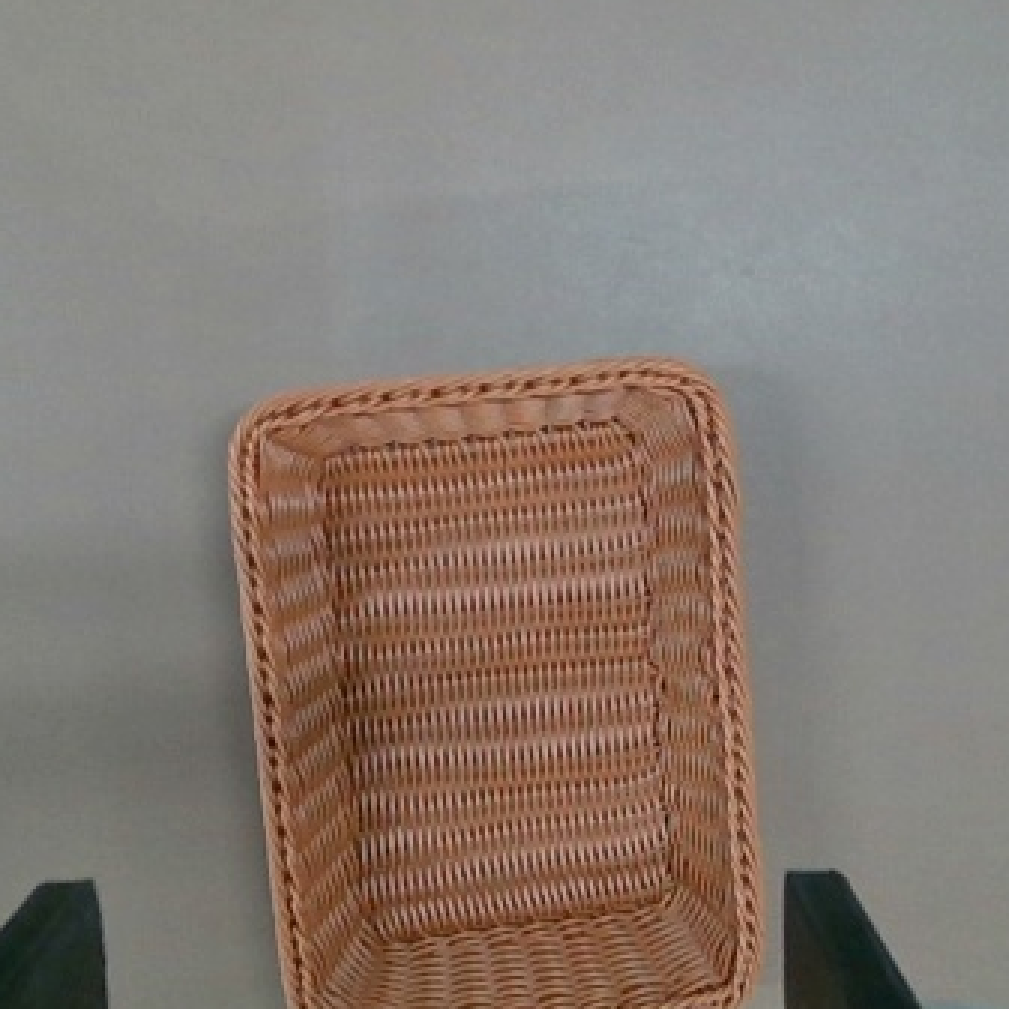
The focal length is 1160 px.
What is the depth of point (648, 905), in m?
0.643
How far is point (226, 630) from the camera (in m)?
0.631
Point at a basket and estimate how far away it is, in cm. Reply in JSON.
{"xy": [492, 567], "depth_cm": 62.4}
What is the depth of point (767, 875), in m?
0.646
